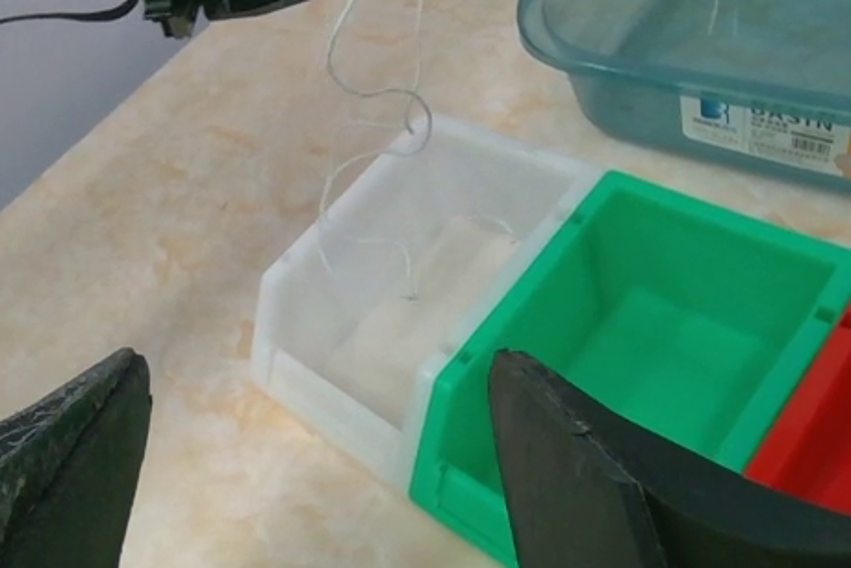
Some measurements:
Pushing the green plastic bin at (679, 299) leftward: does that bring it nearer the image centre?
yes
To blur out the part of the green plastic bin at (679, 299) for privacy, which half of the image can stay sharp, right or left?
left
